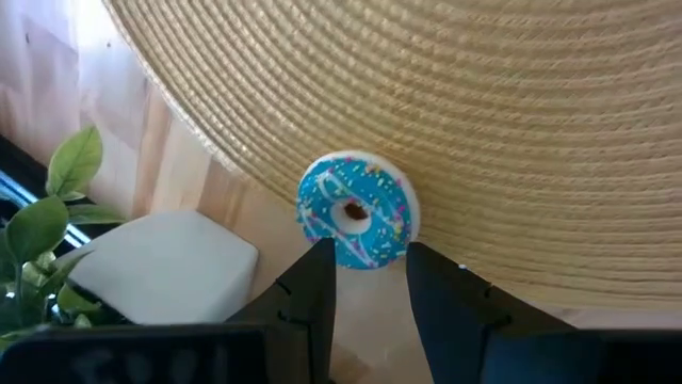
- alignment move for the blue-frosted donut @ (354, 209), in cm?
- left 0.6 cm; up 0.7 cm
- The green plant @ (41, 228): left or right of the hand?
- left
